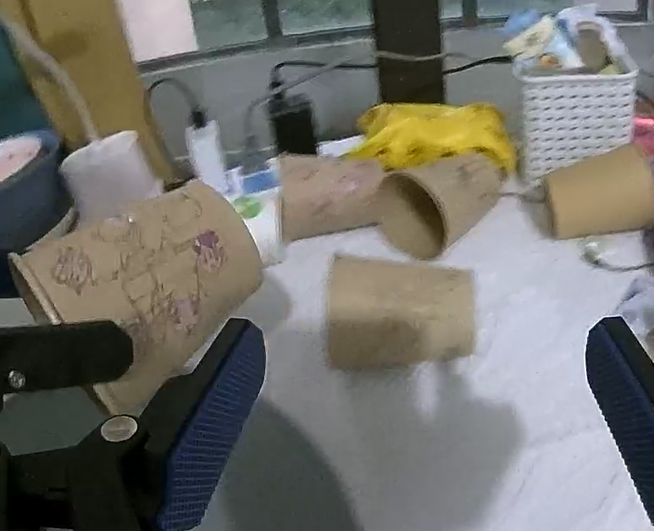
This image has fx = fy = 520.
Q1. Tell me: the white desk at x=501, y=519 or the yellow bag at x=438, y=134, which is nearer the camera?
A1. the white desk

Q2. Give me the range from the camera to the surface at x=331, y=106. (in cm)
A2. 56.4 cm

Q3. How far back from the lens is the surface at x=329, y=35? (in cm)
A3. 55.3 cm

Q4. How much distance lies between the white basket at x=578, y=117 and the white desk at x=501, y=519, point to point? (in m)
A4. 0.299 m

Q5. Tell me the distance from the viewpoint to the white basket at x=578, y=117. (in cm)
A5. 36.0 cm

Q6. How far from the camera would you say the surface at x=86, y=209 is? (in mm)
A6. 500 mm

